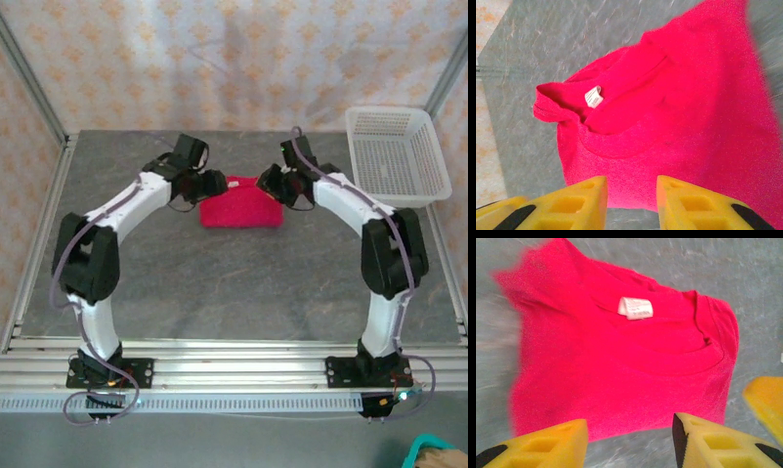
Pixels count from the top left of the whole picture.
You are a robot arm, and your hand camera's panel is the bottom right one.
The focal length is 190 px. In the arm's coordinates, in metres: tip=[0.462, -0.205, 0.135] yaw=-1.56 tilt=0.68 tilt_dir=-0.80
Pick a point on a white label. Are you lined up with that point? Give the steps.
White label: at (635, 308)
Spot straight below the gripper: (587, 396)
Offset right in the image ≈ 0.046 m
Offset up in the image ≈ 0.076 m
Image right, in the arm's axes = (cos(yaw), sin(yaw)) = (cos(-1.56), sin(-1.56)) = (0.011, -1.000)
Image up, in the arm's axes = (-sin(yaw), cos(yaw)) = (1.000, 0.011)
Move = offset right * image right + offset up * image up = 0.046 * (0.011, -1.000) + 0.076 * (1.000, 0.011) = (0.077, -0.045) m
New position = tip + move = (0.462, -0.205) + (0.077, -0.045) = (0.539, -0.250) m
Length of the move = sqrt(0.077^2 + (-0.045)^2) = 0.089 m
Lined up (within 0.02 m)? 0.089 >= 0.02, so no
